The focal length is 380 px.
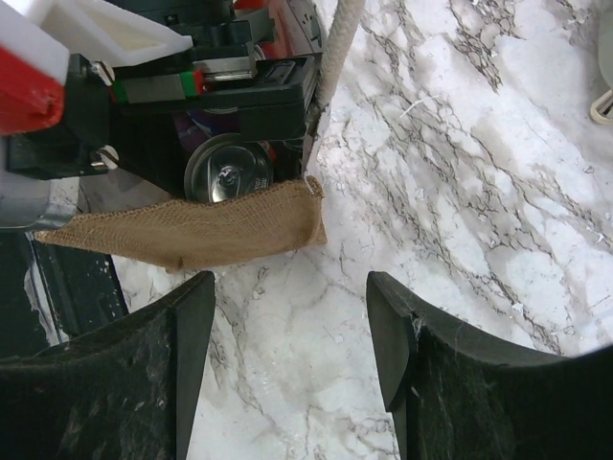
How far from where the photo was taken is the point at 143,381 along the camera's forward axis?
0.081 m

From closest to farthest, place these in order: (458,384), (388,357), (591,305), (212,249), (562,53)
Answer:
(458,384), (388,357), (212,249), (591,305), (562,53)

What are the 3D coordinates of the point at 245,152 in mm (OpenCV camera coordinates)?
(-36, -45, 216)

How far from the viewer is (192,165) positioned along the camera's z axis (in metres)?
0.221

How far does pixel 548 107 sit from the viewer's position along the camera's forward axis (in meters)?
0.328

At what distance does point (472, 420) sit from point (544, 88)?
1.185ft

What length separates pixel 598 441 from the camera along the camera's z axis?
39 millimetres

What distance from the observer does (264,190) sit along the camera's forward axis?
170 mm

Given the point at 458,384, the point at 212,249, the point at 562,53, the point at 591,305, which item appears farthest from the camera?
the point at 562,53

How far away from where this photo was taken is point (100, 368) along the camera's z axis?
64 mm

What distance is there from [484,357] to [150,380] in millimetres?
70

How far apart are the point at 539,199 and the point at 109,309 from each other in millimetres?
385

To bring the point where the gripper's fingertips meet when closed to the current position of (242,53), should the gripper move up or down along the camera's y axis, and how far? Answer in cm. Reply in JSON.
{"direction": "up", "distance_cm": 7.5}

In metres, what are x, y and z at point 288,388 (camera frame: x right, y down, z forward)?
(-0.016, 0.129, 0.311)

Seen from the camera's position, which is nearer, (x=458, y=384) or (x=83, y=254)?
(x=458, y=384)

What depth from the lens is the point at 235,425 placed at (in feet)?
1.016

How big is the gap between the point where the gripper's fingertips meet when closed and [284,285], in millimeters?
176

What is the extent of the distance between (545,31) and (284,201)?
0.320m

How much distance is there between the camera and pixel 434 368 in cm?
7.6

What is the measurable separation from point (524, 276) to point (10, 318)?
44.8 cm

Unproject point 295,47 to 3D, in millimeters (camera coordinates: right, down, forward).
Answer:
(-8, -107, 219)

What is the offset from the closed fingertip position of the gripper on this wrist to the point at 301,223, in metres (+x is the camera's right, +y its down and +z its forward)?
(0.002, -0.023, 0.083)

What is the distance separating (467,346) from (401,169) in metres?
0.271

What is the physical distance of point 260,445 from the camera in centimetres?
30.6

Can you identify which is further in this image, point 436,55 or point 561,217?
point 436,55

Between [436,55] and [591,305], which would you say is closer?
[591,305]

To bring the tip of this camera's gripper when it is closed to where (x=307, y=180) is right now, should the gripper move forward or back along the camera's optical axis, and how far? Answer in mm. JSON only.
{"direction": "forward", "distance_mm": 22}
